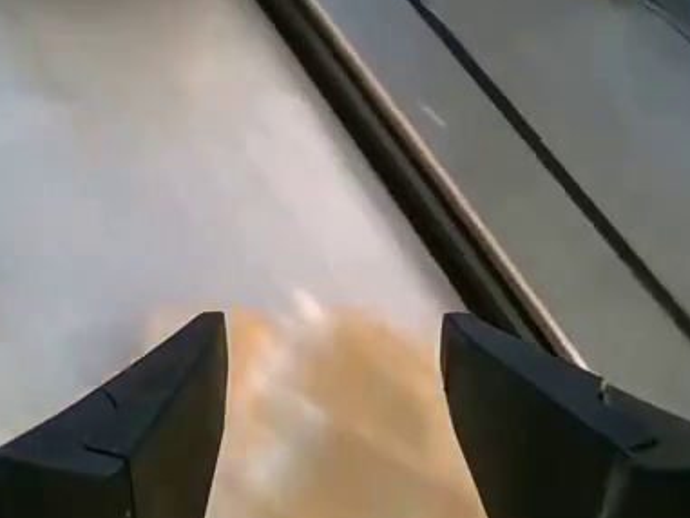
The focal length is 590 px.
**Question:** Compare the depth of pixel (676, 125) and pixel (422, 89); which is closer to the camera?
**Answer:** The nearer one is pixel (422, 89).

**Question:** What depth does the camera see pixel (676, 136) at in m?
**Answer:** The depth is 2.11 metres.

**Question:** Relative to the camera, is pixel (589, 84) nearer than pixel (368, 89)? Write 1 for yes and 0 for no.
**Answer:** 0

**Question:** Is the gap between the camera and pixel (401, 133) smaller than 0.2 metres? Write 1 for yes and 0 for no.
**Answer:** 0

